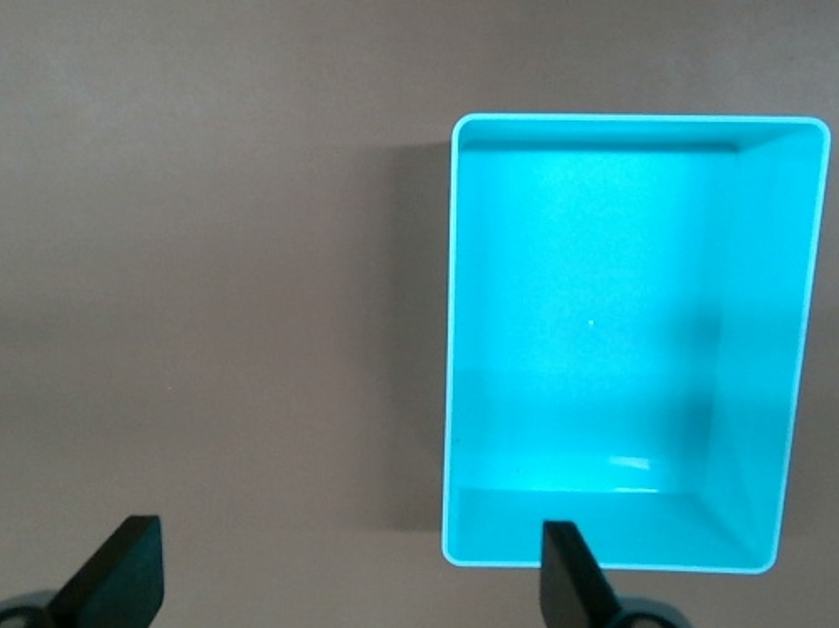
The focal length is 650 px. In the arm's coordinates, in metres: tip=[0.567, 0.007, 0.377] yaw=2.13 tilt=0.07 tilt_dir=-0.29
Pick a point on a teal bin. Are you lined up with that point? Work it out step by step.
Teal bin: at (798, 346)
Going straight down, the gripper lands at: (404, 303)
Offset right in the image ≈ 0.244 m
Offset up in the image ≈ -0.010 m
Image right, in the arm's axes = (cos(yaw), sin(yaw)) = (cos(2.13), sin(2.13)) = (-0.531, 0.848)
Image up, in the arm's axes = (-sin(yaw), cos(yaw)) = (-0.848, -0.531)
Move = offset right · image right + offset up · image up = 0.244 · (-0.531, 0.848) + (-0.010) · (-0.848, -0.531) = (-0.121, 0.212) m
New position = tip + move = (0.567, 0.007) + (-0.121, 0.212) = (0.446, 0.219) m
Distance to move = √((-0.121)² + 0.212²) = 0.244 m
Lined up (within 0.02 m)? 0.244 ≥ 0.02, so no
